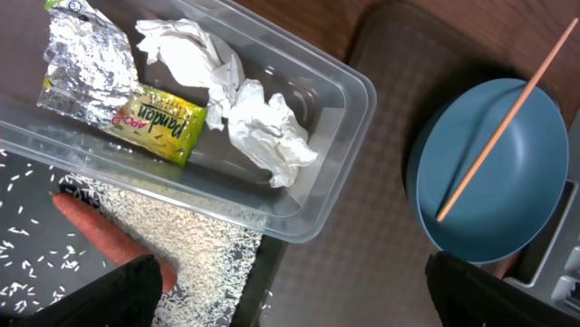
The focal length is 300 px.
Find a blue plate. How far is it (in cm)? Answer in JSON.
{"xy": [498, 216], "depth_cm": 36.6}
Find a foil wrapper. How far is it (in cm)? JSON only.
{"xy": [91, 83], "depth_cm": 24.0}
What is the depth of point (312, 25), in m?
0.291
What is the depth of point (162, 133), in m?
0.264
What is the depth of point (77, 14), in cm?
20.4
